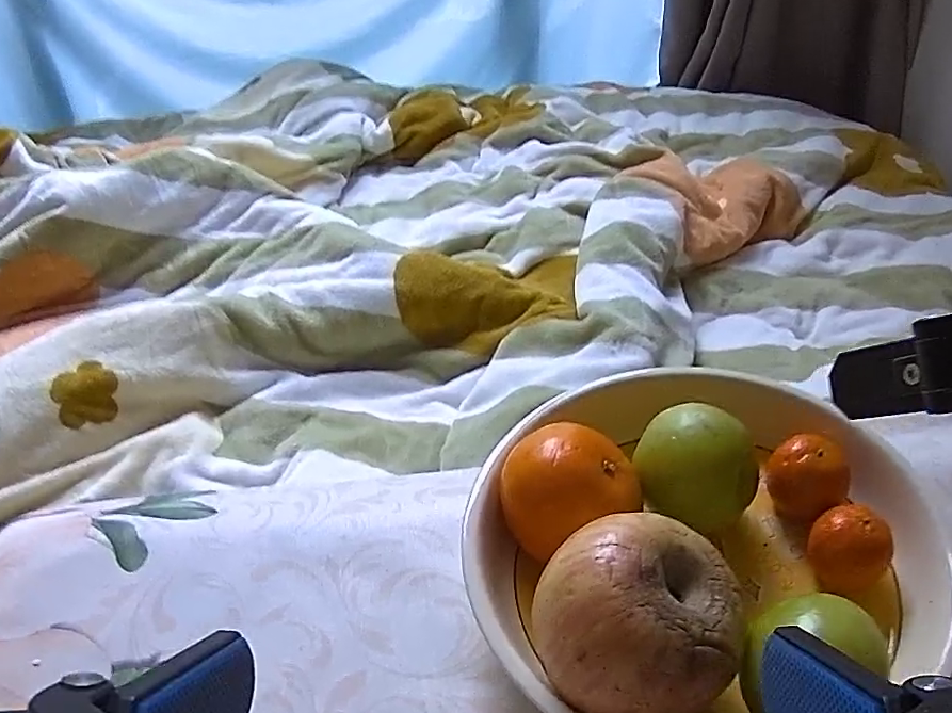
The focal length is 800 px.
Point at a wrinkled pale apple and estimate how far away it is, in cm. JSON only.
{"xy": [640, 604], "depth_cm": 22.7}
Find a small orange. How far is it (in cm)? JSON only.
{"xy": [562, 474], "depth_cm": 28.7}
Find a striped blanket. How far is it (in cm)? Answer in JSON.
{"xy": [332, 272], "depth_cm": 72.3}
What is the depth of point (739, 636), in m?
0.24
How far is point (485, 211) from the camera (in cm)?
88.3
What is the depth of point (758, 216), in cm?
85.5
